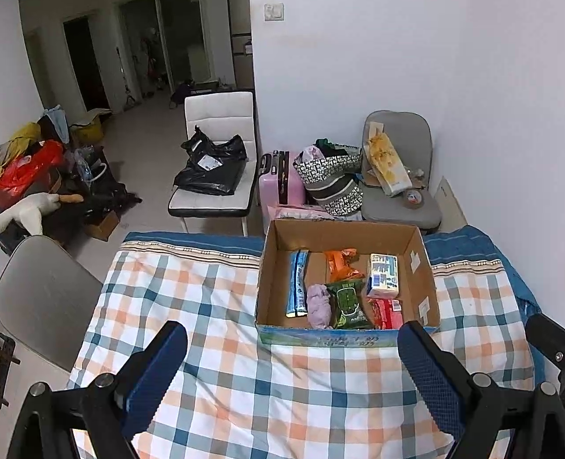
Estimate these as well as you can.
Prompt: So how far away from us is the open box @ column 422, row 271 in this picture?
Response: I'd estimate 52.6 cm.

Prompt: Depth reading at the green pack @ column 348, row 302?
Response: Around 52.7 cm.

Prompt: Where along the depth axis is the checked cloth @ column 245, row 387, counting from the camera?
Response: The depth is 45.1 cm.

Prompt: please estimate depth for the spot at pixel column 85, row 151
Response: 193.2 cm from the camera.

Prompt: Distance of the spot at pixel column 220, row 228 from the lens?
Response: Around 181.1 cm.

